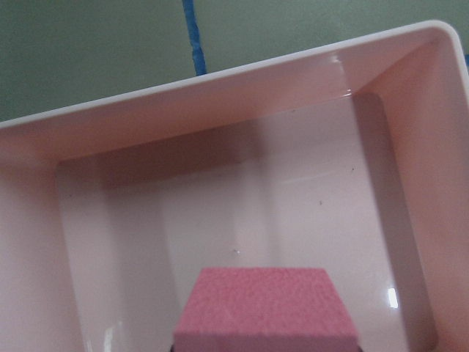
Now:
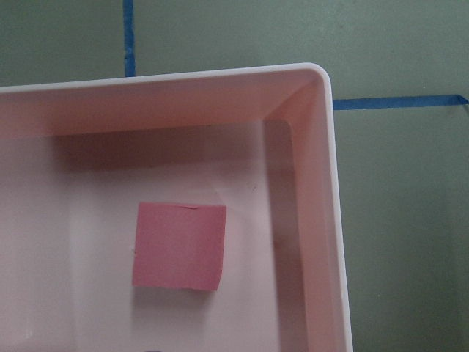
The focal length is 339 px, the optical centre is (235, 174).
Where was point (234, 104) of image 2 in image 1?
[330, 82]
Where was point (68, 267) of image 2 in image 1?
[172, 276]
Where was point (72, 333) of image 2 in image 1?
hidden
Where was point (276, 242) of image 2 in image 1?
[385, 222]
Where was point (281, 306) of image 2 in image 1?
[400, 289]
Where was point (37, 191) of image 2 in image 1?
[128, 204]
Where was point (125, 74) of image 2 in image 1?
[196, 71]
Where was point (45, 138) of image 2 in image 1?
[127, 150]
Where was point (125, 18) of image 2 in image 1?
[187, 13]
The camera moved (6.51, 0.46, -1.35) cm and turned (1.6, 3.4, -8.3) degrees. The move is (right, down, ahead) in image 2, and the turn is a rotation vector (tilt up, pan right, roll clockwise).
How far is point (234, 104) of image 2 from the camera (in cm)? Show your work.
Same point in image 1: (330, 82)
Lens distortion: small
With the camera's turn undone = (330, 82) rotated by (-1.6, -3.4, 8.3) degrees = (319, 106)
Disparity in x = 319 − 234 = 85 px
Pixels from centre = 319 − 235 = 84 px
Depth = (focal length × move right − pixels from centre × move ahead) / disparity = (339 × 6.51 − 84 × (-1.35)) / 85 = (2206.89 − (-113.4)) / 85 = 2320.29 / 85 = 27.3 cm
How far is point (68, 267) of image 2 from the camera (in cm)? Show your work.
Same point in image 1: (172, 276)
Lens distortion: small
With the camera's turn undone = (172, 276) rotated by (-1.6, -3.4, 8.3) degrees = (135, 276)
Disparity in x = 135 − 68 = 67 px
Pixels from centre = 135 − 235 = -100 px
Depth = (focal length × move right − pixels from centre × move ahead) / disparity = (339 × 6.51 − (-100) × (-1.35)) / 67 = (2206.89 − 135) / 67 = 2071.89 / 67 = 30.9 cm
